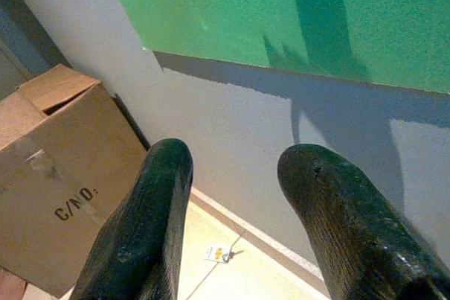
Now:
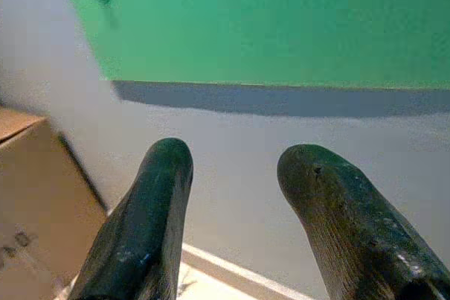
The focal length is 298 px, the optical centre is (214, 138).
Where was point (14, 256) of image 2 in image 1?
[79, 207]
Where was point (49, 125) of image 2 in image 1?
[105, 87]
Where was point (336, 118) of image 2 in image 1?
[416, 126]
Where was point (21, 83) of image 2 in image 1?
[77, 45]
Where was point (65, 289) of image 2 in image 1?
hidden
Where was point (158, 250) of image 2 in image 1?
on the gripper
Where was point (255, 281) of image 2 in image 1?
[302, 264]
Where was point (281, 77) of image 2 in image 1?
[340, 66]
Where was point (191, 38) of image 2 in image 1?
[227, 8]
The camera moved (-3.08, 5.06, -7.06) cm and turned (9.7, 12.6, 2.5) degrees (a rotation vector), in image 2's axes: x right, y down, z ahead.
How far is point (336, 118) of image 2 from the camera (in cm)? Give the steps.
Match in image 1: (416, 126)
Lens distortion: too large to triangulate
Estimated depth: about 34.3 cm
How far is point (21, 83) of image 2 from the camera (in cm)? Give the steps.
Match in image 1: (77, 45)
Lens distortion: small
Corrected for the turn = (77, 45) rotated by (-9.7, -12.6, -2.5) degrees = (-9, 97)
Disparity in x = -9 - 21 = -30 px
Pixels from centre = -9 - 214 = -223 px
Depth = (focal length * move right - pixels from centre * move ahead) / disparity = (298 * (-3.08) - (-223) * (-7.06)) / (-30) = (-917.84 - 1574.38) / (-30) = -2492.22 / (-30) = 83.1 cm
